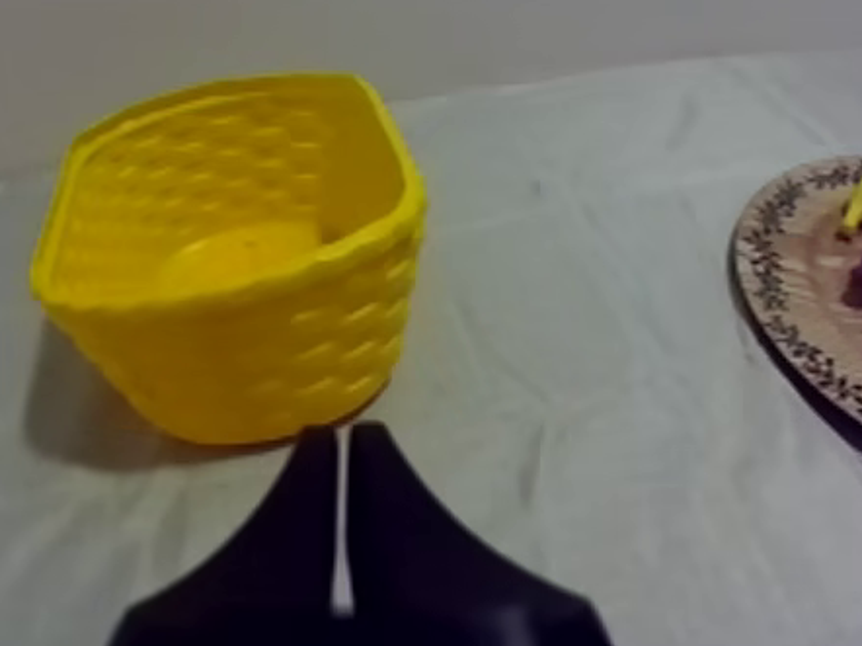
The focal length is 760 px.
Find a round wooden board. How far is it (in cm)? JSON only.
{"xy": [816, 315], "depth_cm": 37.5}
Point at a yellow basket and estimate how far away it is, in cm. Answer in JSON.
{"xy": [205, 323], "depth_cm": 31.3}
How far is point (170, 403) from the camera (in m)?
0.356
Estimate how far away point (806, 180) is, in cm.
47.4
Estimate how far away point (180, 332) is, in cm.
31.6
